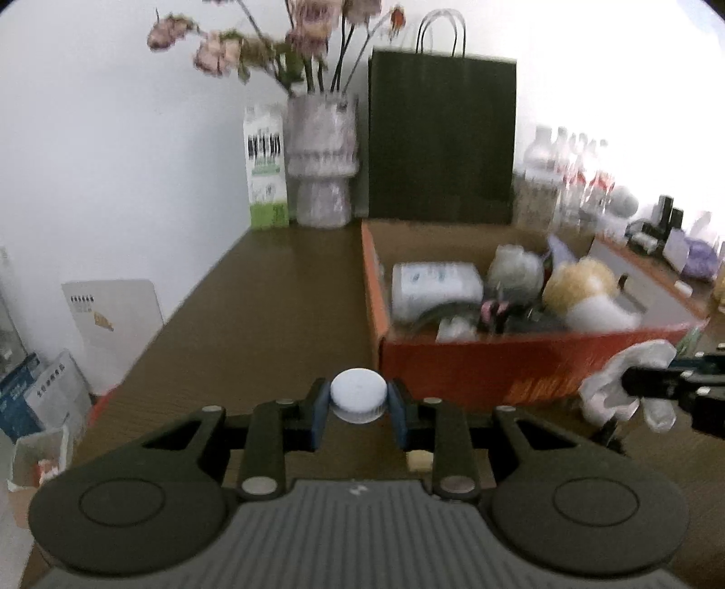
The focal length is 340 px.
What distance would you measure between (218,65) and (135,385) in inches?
16.83

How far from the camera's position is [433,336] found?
29.3 centimetres

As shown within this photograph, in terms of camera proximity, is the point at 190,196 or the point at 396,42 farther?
the point at 190,196

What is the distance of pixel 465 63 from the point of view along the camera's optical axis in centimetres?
44.7

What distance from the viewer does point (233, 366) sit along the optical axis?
0.274 meters

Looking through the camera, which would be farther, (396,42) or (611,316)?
(396,42)

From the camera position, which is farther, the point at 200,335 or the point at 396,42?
the point at 396,42

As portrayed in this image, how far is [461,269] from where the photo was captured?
32.8 cm

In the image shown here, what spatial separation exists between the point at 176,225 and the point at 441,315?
69.2 cm

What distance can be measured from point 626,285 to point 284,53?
0.612 m

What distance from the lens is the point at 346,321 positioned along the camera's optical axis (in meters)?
0.336

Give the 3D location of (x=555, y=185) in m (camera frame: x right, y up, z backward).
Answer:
(0.373, 0.223, -0.539)

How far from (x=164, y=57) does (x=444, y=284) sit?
2.515 ft

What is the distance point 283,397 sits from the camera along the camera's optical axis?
244 mm

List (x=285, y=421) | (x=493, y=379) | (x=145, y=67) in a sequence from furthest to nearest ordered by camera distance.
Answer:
(x=145, y=67)
(x=493, y=379)
(x=285, y=421)

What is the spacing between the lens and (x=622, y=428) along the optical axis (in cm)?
19.0

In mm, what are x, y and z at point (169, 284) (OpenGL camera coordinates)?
(-501, 48, -791)

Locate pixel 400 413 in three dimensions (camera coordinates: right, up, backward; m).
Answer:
(0.014, -0.036, -0.107)

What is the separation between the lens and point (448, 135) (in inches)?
20.01

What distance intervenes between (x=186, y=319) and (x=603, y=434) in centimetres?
39.9

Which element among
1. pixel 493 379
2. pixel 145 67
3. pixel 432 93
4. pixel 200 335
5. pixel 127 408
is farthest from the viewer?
pixel 145 67

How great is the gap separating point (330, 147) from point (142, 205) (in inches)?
20.15

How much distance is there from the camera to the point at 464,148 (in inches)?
20.31
